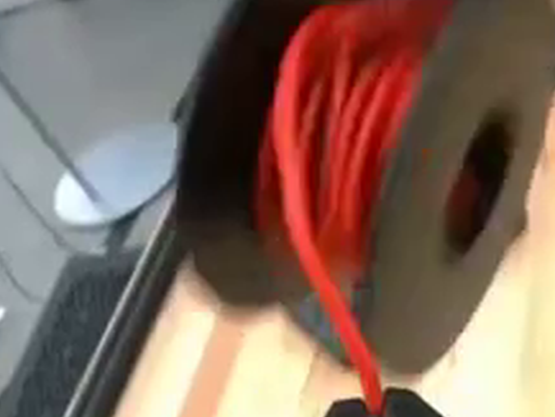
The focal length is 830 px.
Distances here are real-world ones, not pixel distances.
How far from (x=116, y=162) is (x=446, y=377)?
1.869 m

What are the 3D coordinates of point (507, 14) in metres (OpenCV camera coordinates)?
(0.041, -0.035, 0.151)

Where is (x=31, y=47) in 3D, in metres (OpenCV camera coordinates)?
(-0.884, -0.575, 3.092)

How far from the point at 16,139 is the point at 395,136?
2635 mm

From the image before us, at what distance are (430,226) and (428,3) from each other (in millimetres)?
38

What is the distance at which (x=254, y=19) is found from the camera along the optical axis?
0.140 metres

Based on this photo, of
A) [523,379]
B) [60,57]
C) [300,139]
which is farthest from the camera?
[60,57]

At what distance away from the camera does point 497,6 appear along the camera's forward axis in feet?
0.489

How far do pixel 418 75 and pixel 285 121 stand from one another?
23 millimetres

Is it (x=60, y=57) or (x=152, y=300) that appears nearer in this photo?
(x=152, y=300)

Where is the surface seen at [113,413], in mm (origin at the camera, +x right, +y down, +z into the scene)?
(-112, 141, 562)

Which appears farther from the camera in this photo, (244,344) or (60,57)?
(60,57)

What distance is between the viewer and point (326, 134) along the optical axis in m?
0.133

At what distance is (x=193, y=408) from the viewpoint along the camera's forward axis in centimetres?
53.7

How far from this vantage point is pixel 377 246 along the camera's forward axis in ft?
0.421

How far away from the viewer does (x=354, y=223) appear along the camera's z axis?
0.130 meters

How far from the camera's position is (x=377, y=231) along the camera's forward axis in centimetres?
12.8

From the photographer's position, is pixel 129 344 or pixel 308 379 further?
pixel 129 344

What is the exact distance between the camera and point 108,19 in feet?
9.793

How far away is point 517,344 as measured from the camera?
470mm

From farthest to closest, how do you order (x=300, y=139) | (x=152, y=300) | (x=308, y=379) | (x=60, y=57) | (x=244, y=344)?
(x=60, y=57)
(x=152, y=300)
(x=244, y=344)
(x=308, y=379)
(x=300, y=139)

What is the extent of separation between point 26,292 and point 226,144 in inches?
78.28

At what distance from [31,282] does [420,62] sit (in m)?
2.022
